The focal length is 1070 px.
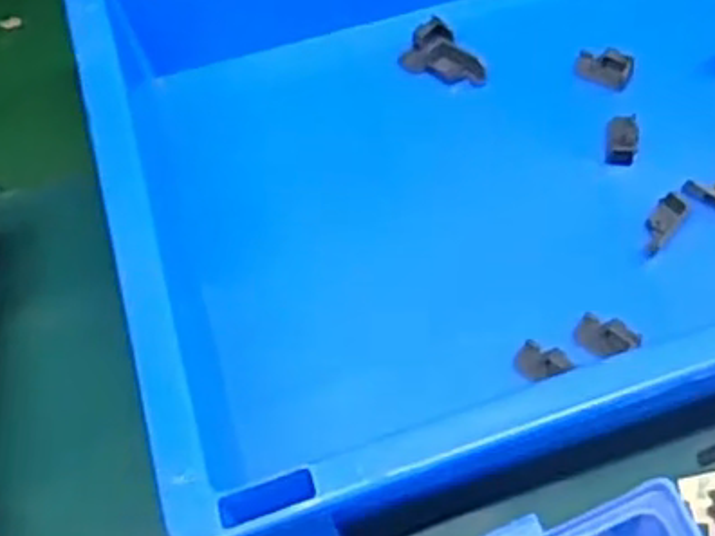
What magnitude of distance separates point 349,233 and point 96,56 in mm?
99

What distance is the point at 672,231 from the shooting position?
0.351 m

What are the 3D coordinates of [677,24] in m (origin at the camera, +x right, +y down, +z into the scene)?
(0.123, -0.094, 0.394)

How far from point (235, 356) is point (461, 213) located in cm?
9.1

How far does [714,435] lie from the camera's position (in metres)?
0.336

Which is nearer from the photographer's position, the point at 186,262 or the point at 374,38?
the point at 186,262

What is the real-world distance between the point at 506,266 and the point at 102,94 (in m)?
0.140

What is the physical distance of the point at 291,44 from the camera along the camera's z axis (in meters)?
0.399

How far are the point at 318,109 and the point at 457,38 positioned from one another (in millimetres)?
59

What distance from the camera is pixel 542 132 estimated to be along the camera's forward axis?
15.11 inches

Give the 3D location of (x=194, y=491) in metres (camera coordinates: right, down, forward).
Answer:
(-0.039, 0.055, 0.275)

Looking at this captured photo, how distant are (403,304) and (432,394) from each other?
3.5 centimetres

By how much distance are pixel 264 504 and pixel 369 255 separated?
12.0 centimetres

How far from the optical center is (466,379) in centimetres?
34.7

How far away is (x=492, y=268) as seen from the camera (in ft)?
1.202

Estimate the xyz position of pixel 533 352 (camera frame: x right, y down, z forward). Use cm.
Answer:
(5.6, 2.7, 33.6)

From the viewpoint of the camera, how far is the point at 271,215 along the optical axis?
377mm

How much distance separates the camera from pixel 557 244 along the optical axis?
364 mm

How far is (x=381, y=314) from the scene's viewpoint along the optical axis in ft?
1.196
